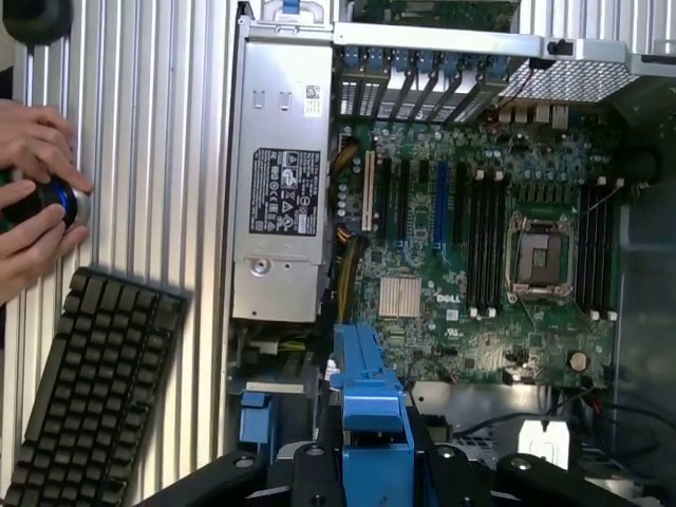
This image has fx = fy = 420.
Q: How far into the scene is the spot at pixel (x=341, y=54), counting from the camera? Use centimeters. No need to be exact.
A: 32 centimetres
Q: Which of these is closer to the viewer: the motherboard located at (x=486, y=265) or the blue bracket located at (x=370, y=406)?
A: The blue bracket
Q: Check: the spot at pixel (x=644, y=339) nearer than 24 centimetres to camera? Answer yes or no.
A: No
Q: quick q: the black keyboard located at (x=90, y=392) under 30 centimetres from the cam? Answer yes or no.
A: No
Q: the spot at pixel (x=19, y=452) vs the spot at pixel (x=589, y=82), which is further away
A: The spot at pixel (x=19, y=452)
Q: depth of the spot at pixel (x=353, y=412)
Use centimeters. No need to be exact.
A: 12 centimetres
